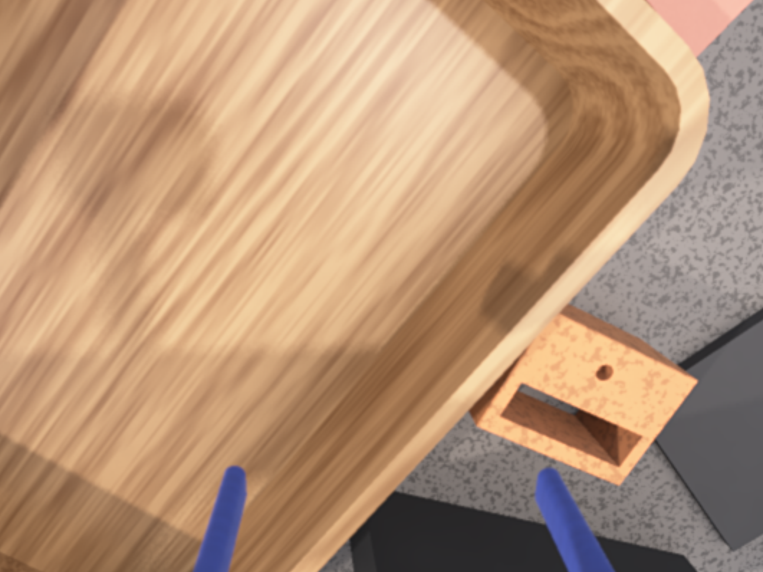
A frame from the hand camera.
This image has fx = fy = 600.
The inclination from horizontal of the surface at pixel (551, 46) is 90 degrees.
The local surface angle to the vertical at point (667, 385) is 90 degrees.
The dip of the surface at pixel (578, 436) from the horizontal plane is 90 degrees.
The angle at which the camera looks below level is 70 degrees.
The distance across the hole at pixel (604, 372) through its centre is 0.6cm.
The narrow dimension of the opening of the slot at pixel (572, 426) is 1.5cm.
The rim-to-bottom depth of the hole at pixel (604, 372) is 0.7cm.
